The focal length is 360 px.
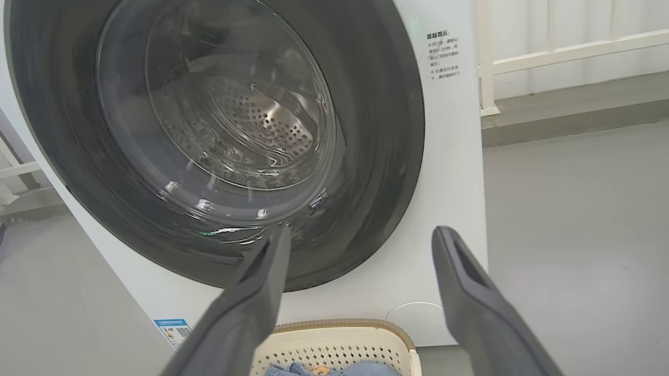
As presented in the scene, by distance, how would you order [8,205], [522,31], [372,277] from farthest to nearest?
[8,205] → [522,31] → [372,277]

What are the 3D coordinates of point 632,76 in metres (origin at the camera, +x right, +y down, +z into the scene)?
(0.989, -0.372, 1.151)

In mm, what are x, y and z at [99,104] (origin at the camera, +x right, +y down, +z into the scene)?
(-280, -100, 434)

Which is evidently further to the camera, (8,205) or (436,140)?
(8,205)

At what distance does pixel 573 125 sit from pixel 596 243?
1.667 ft

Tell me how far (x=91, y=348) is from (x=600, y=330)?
95.8cm

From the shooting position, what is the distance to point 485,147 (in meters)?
1.11

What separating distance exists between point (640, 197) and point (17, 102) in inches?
42.62

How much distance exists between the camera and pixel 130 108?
0.47 m

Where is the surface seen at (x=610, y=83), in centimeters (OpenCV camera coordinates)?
(90.7, -34.6, 114.5)

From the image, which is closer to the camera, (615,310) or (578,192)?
(615,310)

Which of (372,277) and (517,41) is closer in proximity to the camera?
(372,277)

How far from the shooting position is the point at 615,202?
763 mm

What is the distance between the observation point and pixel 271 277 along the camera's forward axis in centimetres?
8.9

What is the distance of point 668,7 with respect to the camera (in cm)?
97.9

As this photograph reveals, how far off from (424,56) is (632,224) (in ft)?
2.12

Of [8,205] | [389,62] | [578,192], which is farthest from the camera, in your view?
[8,205]

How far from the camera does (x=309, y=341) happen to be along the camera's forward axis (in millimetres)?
548

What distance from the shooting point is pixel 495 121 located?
1.11m

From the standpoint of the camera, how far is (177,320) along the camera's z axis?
626mm

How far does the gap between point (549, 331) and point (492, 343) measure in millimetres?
608

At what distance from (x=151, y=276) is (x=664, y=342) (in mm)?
763

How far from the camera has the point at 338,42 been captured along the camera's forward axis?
320 millimetres
